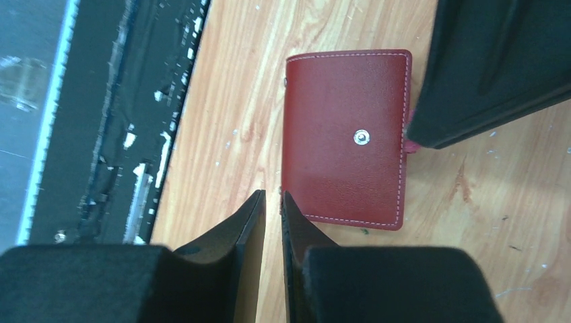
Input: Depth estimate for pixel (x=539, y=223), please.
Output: 0.170 metres
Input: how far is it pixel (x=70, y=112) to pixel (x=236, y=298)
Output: 0.258 metres
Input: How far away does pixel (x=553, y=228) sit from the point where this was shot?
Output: 0.168 metres
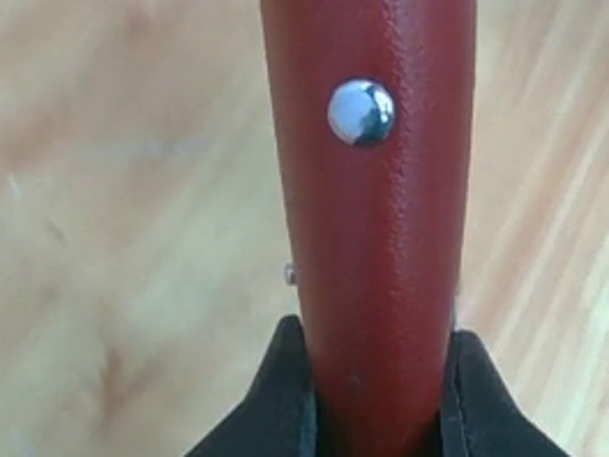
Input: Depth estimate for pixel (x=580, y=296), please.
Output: 0.303 metres
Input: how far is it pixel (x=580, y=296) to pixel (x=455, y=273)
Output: 0.209 metres
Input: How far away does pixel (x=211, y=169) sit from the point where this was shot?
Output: 0.294 metres
